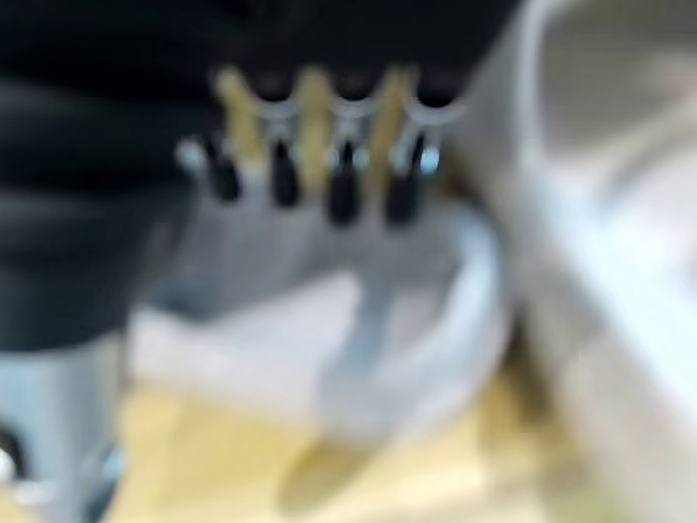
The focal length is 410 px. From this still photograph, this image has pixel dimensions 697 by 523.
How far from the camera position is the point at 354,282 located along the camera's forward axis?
18.5cm

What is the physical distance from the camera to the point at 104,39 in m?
0.05

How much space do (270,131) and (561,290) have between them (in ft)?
0.42

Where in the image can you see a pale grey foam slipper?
(341,321)

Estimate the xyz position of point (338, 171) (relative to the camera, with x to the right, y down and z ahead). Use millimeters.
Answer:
(-3, -29, 132)

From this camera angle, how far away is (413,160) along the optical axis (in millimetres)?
124

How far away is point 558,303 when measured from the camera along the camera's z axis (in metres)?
0.17

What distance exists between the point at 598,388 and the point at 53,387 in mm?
183

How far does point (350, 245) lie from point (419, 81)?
104 mm

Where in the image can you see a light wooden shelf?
(301, 519)

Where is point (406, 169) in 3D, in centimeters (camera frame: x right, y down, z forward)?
(1.7, -2.8, 12.7)

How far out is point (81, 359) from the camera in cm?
6.5

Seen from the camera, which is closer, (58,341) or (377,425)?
(58,341)

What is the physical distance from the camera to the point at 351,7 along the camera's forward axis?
0.207 ft

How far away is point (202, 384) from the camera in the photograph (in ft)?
0.56

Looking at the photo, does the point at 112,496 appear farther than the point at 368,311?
No

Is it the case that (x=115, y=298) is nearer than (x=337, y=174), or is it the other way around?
(x=115, y=298)

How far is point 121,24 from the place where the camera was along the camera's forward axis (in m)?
0.05

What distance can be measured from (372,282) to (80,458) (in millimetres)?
126
